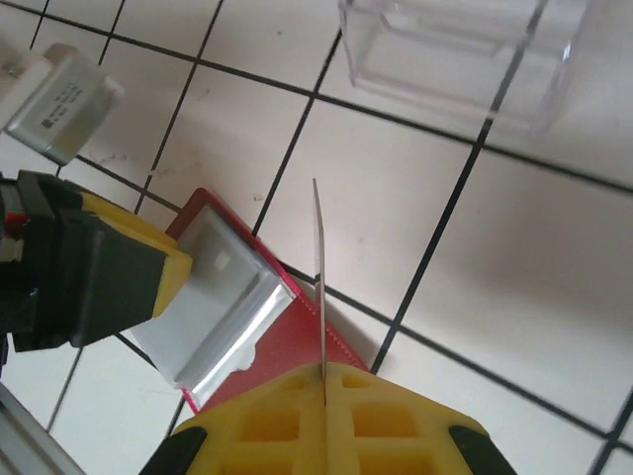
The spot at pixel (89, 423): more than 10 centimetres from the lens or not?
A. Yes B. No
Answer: A
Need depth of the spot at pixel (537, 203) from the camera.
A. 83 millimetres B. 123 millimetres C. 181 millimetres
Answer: C
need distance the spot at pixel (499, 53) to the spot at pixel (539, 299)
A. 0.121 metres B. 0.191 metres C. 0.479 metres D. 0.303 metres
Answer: A
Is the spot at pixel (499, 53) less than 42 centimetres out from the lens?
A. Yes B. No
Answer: A
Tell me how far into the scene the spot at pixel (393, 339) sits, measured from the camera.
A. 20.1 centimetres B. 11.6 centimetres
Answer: A
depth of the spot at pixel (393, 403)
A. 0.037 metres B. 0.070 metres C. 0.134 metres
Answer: B
